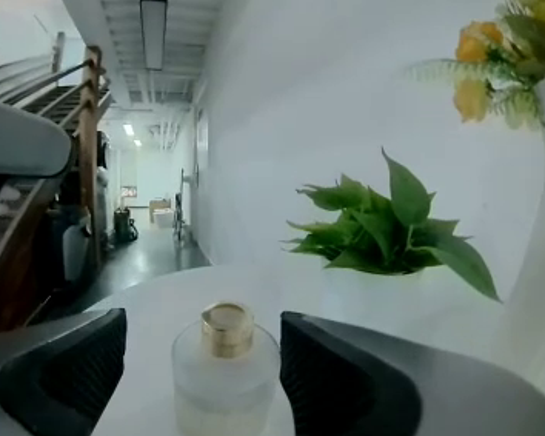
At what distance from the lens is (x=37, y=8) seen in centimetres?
164.3

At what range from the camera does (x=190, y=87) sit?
329.3 centimetres

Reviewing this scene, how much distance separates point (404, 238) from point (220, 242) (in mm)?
1934

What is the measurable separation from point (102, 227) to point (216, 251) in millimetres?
1494

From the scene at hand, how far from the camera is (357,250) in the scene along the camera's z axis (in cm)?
21.8

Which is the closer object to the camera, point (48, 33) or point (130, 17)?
point (130, 17)

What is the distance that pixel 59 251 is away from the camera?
1.217 meters

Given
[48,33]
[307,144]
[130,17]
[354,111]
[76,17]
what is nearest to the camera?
[354,111]

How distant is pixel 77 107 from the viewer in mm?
1448

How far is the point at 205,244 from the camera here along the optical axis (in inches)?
106.48

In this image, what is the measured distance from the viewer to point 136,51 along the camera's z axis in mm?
2146

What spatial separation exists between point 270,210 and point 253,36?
1.059 m

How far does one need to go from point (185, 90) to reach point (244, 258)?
3.305 metres

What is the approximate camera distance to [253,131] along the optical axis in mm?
1310

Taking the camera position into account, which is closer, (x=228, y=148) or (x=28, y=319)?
(x=28, y=319)

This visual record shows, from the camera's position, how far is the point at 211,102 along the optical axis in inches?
89.00

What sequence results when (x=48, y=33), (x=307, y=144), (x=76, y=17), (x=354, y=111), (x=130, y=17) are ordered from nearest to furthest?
(x=354, y=111) < (x=307, y=144) < (x=76, y=17) < (x=130, y=17) < (x=48, y=33)

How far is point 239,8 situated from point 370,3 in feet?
4.427

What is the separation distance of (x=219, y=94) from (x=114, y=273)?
211.6 cm

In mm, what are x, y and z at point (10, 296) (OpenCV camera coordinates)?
(-1368, 504, 727)

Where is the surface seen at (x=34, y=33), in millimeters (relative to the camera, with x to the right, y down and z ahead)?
(-3744, -3132, 1780)

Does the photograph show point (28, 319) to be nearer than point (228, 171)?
Yes

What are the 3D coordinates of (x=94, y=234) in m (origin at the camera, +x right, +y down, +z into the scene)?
(-1.792, 0.223, 1.923)
